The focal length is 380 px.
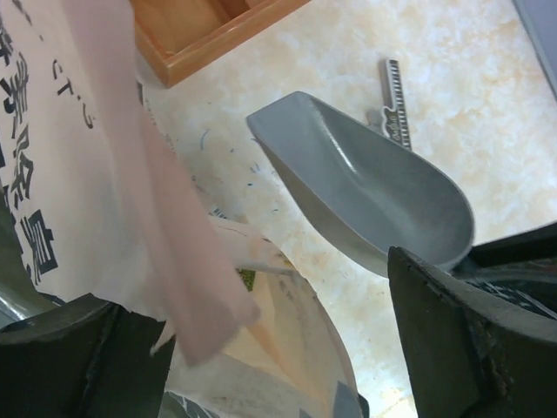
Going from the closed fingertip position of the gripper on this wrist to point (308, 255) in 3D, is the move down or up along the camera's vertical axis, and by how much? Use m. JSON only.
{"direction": "down", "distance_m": 0.026}

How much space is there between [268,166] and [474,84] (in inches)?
10.66

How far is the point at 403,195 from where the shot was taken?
228 mm

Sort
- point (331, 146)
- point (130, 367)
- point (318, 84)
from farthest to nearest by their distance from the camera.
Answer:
1. point (318, 84)
2. point (331, 146)
3. point (130, 367)

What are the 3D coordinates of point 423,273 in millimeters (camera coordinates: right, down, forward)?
(44, 20, 113)

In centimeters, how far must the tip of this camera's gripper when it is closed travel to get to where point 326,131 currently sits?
11.6

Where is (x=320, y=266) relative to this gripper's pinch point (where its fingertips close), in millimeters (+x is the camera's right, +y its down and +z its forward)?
(38, 37, 221)

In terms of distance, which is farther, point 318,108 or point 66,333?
point 318,108

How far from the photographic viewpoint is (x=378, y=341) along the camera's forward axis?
15.17 inches

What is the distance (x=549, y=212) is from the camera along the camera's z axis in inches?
17.98

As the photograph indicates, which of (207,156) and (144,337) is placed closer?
(144,337)

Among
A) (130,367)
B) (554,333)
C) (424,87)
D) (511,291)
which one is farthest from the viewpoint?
(424,87)

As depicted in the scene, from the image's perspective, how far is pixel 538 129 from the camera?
0.457 meters

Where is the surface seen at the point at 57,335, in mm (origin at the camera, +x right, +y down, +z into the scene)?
(-40, 23, 68)

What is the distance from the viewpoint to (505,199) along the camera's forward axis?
0.438 m

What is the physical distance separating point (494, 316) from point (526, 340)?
0.055ft

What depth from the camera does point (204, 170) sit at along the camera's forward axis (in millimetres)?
343

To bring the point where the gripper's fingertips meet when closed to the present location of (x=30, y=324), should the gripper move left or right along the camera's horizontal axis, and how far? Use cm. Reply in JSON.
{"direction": "left", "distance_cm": 5.3}

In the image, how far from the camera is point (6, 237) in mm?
236

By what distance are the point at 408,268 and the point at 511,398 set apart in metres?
0.059

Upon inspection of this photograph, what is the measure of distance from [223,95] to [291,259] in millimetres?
168

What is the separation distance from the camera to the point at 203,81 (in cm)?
34.5

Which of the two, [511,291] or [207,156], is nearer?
[511,291]

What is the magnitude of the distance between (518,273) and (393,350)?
260 mm

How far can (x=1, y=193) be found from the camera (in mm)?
247

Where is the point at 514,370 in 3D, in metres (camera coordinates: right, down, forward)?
(0.042, 0.029, 0.065)

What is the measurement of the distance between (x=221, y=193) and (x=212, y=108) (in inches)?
3.11
